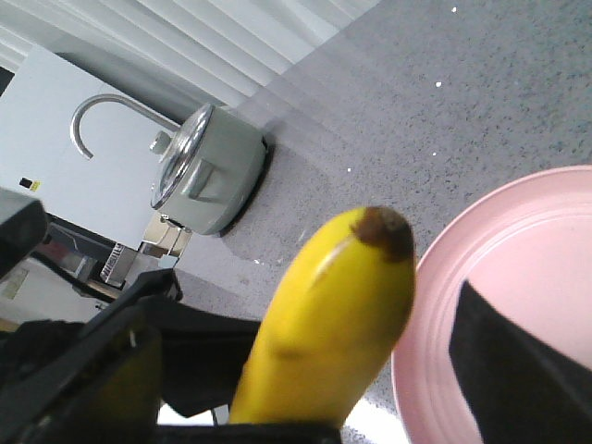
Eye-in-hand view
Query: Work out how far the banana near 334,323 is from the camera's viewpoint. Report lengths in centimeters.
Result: Around 11.9 centimeters
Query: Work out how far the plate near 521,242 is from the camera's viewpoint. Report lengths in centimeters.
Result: Around 30.1 centimeters
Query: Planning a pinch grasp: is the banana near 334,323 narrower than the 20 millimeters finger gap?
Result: No
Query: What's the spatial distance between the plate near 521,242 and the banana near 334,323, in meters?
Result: Around 0.229 meters
